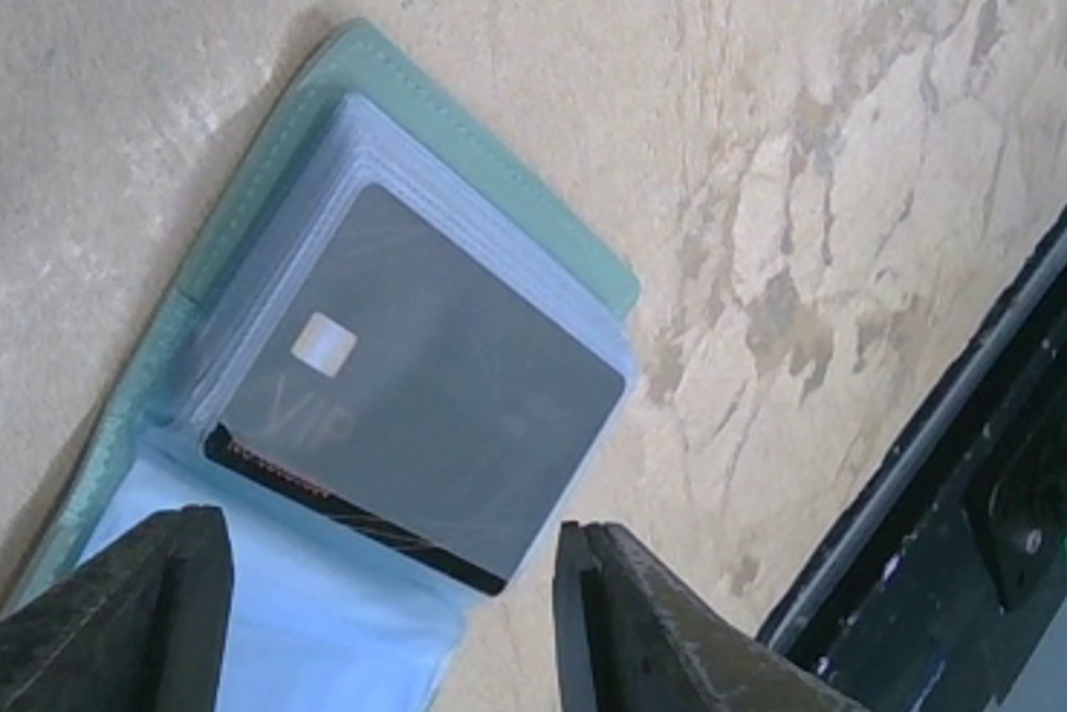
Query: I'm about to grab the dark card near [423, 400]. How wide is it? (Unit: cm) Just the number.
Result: 5.4
